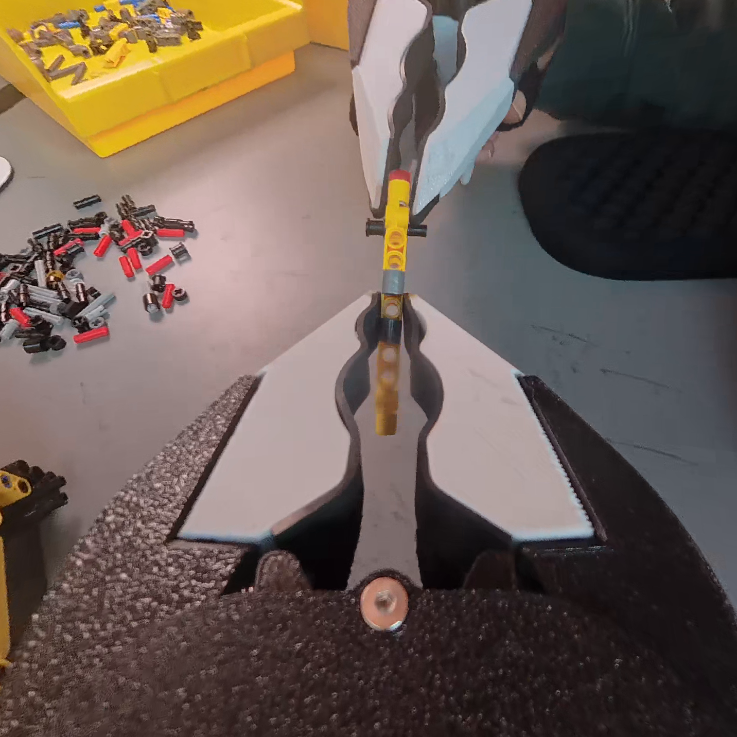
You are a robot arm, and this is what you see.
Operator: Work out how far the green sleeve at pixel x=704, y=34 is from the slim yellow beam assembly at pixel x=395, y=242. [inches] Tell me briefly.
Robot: Close to 10.6 inches.
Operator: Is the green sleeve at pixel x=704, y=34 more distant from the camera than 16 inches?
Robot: no
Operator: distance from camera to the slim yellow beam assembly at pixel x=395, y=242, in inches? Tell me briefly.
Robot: Around 5.5 inches.
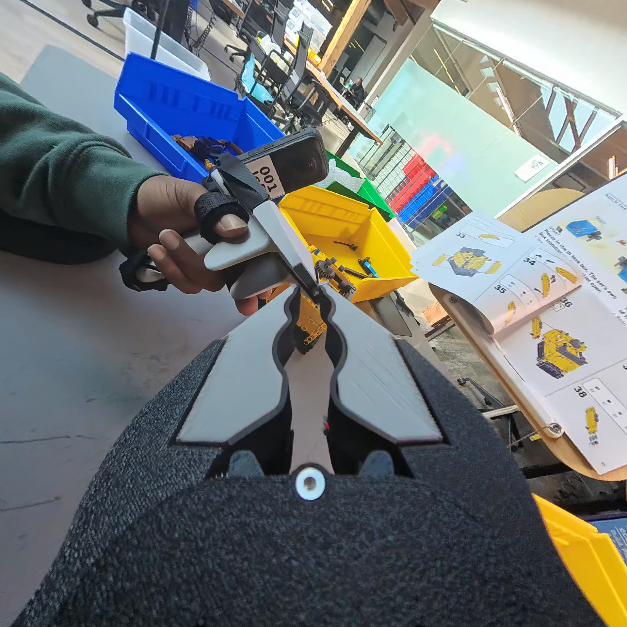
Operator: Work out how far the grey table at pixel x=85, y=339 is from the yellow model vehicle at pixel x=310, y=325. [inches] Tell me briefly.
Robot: Close to 8.8 inches.
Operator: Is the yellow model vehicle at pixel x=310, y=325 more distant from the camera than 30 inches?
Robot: no
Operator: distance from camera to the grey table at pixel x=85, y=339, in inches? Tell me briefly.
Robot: Around 8.8 inches.
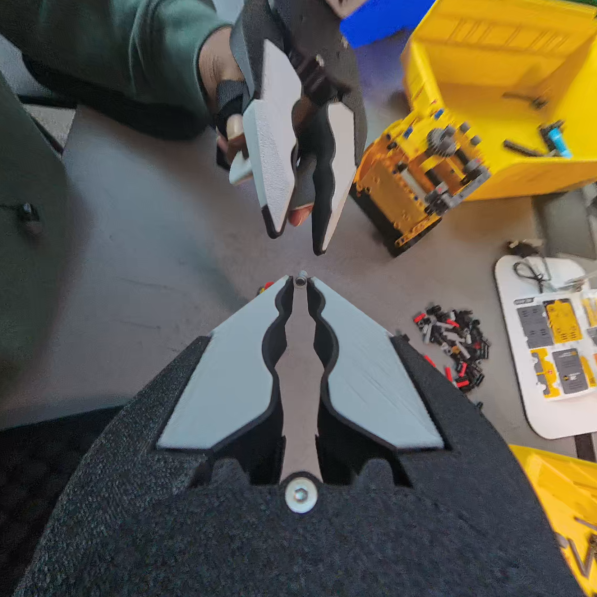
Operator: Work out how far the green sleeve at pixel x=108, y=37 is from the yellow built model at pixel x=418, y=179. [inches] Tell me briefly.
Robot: Close to 11.0 inches.
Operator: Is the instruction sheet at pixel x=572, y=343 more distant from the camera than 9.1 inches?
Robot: yes
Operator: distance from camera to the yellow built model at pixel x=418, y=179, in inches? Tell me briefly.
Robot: Around 10.6 inches.
